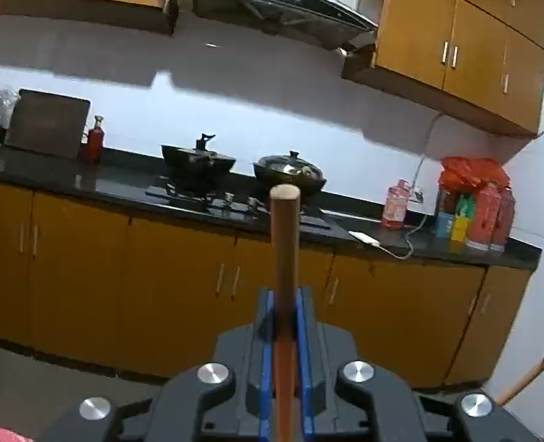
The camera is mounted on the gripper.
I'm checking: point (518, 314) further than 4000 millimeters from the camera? No
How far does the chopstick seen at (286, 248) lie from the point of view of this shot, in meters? Estimated at 0.096 meters.
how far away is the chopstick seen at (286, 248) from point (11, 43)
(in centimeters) About 221.7 centimeters apart.
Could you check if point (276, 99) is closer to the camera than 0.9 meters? No
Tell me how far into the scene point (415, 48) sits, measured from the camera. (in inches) Point (415, 48) sits about 61.0 inches away.
